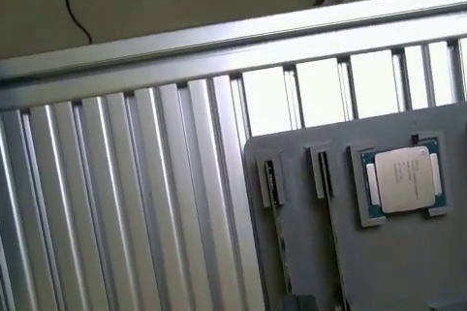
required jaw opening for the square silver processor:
3.9 centimeters
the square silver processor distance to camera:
26.0 centimeters
